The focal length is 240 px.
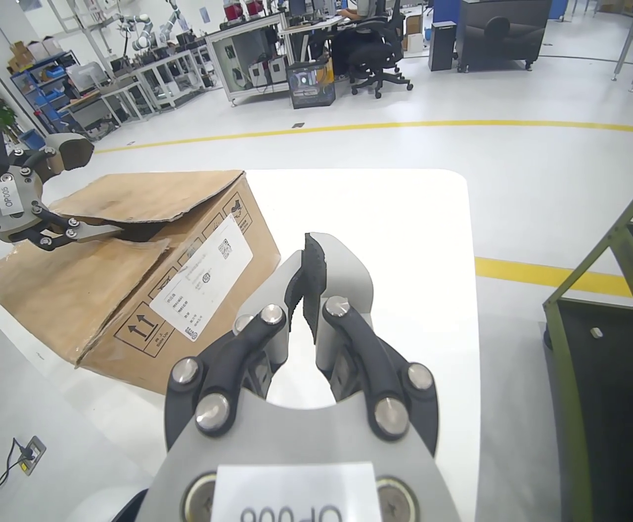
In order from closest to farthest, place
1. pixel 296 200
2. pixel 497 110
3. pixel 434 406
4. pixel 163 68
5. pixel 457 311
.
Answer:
pixel 434 406
pixel 457 311
pixel 296 200
pixel 497 110
pixel 163 68

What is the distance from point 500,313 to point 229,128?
3037mm

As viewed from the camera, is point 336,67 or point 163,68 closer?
point 336,67

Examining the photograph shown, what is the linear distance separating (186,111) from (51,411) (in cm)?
432.0

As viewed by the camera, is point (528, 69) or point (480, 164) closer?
point (480, 164)

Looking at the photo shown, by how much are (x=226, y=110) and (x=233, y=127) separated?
0.842 m

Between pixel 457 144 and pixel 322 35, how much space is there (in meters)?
2.110

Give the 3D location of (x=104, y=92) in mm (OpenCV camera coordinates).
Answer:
(-3578, -2923, 3984)

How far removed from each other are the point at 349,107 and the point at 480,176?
1.647 m

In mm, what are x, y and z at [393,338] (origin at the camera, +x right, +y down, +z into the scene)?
(104, 99, 277)

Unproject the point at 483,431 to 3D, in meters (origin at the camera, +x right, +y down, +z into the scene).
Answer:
(0.517, 0.508, 0.635)

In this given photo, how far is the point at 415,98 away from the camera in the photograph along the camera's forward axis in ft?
7.364

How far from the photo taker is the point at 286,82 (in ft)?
9.602

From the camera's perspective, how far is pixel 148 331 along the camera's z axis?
205mm

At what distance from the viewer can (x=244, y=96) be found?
3191 mm

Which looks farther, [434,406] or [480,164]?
[480,164]

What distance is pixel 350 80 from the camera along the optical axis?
2816 millimetres

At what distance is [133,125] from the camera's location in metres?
4.076

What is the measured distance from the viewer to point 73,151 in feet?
0.886

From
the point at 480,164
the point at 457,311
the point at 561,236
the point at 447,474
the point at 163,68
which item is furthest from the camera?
the point at 163,68

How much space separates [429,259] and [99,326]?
0.371m

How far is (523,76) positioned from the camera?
2156mm

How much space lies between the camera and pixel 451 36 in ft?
8.031
